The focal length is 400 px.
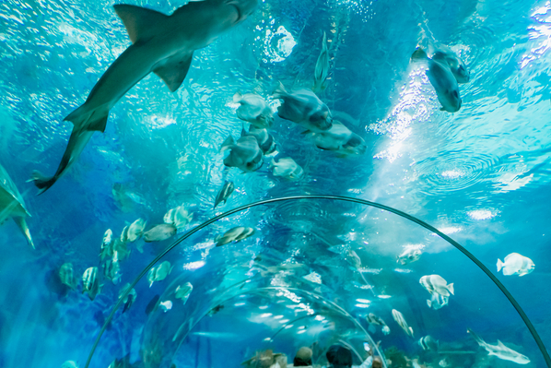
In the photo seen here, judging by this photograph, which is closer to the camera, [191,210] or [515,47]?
[515,47]

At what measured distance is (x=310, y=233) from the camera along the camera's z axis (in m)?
11.6

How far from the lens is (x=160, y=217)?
30.6 ft

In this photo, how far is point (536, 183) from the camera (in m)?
11.0

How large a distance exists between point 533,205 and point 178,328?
40.4 ft

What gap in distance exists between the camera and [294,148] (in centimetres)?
802

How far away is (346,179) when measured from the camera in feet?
30.2

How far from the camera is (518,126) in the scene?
8400mm

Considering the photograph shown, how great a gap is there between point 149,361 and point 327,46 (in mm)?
11869

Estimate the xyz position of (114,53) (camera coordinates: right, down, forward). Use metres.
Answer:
(-2.35, -1.91, 5.51)

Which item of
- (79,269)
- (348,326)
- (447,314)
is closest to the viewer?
(79,269)

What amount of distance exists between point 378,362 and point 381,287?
4.24 m

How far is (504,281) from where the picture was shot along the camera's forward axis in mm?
16133

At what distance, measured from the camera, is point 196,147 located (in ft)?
25.5

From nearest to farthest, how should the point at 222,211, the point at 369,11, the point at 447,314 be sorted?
the point at 369,11
the point at 222,211
the point at 447,314

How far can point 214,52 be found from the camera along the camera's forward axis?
5.62 m

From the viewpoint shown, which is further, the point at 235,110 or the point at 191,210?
the point at 191,210

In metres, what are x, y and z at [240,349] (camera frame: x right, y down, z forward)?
(-1.92, 8.42, 21.97)

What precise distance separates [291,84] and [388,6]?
1.83 metres

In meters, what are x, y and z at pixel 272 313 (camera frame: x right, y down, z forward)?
(-0.22, 6.01, 19.98)

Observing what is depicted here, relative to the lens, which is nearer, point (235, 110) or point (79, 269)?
point (235, 110)

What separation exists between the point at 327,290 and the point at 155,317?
6510 mm

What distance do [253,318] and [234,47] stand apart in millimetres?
16804
